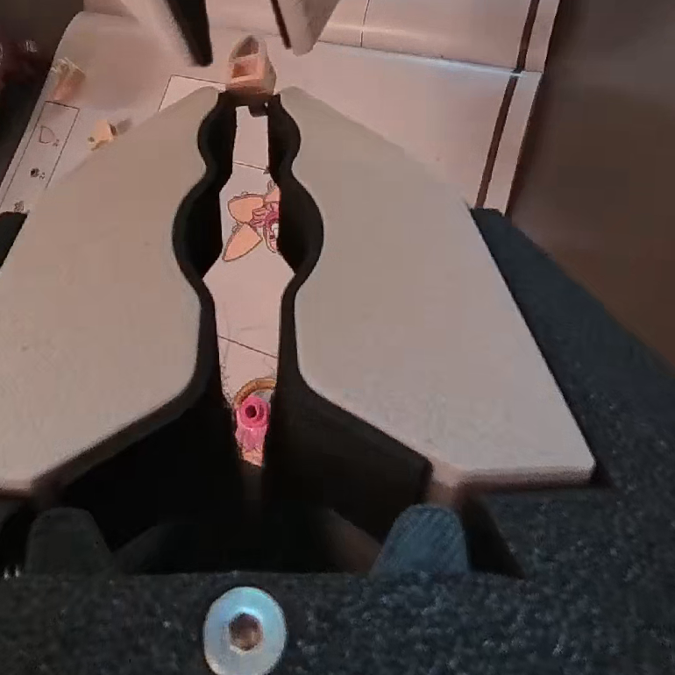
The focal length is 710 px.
Q: What distance separates the spot at pixel (435, 673) from the camera?
[1] 9 centimeters [2] 6 centimeters
A: 2
Q: The spot at pixel (521, 401) — depth?
[1] 16 centimeters [2] 8 centimeters [3] 34 centimeters
A: 2
Q: how far apart the spot at pixel (43, 364) and the spot at pixel (327, 479)
[1] 3 centimeters [2] 2 centimeters
A: 1
Q: Quick check: how far is the spot at pixel (521, 401) from the spot at pixel (92, 118)?
[1] 21 centimeters [2] 91 centimeters [3] 10 centimeters [4] 44 centimeters
A: 1
Q: Distance from the spot at pixel (223, 465) to the spot at pixel (435, 673)?
[1] 7 centimeters [2] 16 centimeters
A: 2
